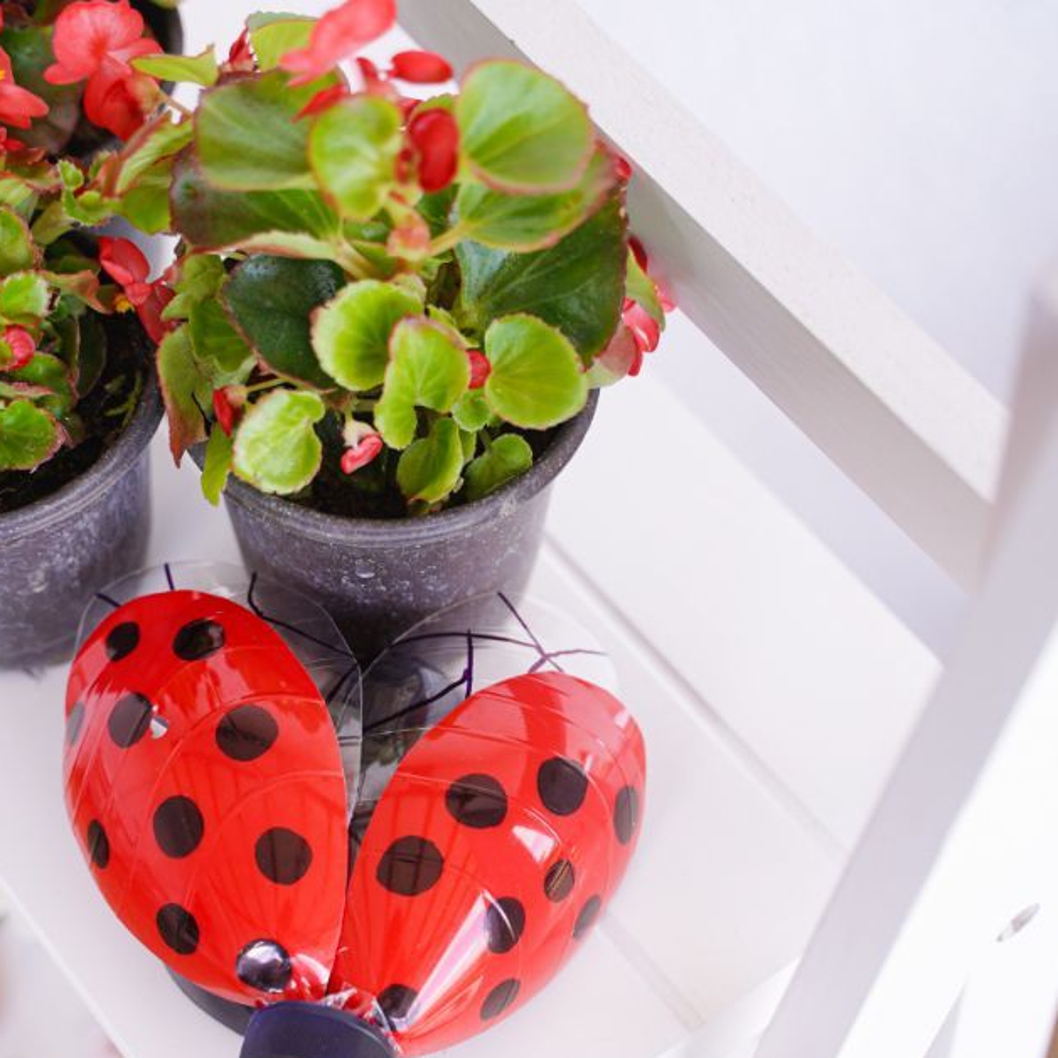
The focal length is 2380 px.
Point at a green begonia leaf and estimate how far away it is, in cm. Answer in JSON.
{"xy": [553, 282], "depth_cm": 55.2}
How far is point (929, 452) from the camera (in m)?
0.512
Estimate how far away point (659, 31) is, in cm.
82.8
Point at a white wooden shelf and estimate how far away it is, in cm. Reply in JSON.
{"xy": [689, 671], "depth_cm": 68.8}
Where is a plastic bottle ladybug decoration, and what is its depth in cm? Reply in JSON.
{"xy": [336, 851], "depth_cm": 56.9}
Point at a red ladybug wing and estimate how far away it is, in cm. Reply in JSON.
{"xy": [209, 792], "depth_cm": 57.1}
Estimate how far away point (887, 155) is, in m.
0.882
